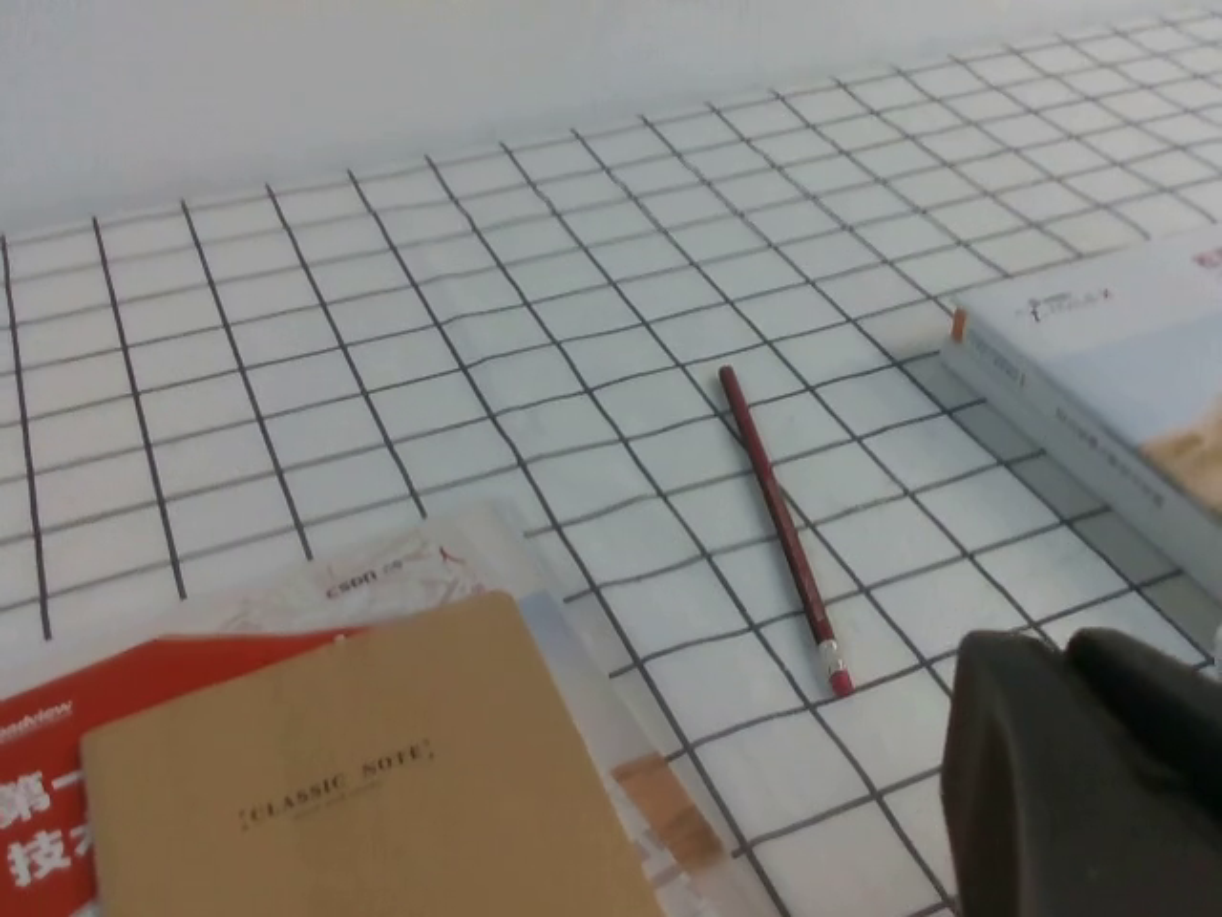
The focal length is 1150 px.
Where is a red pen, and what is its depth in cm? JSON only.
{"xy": [799, 568], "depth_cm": 44.5}
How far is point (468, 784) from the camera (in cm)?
33.9
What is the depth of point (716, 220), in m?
0.649
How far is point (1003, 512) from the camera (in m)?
0.474
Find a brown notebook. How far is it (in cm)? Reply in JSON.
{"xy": [401, 768], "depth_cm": 34.4}
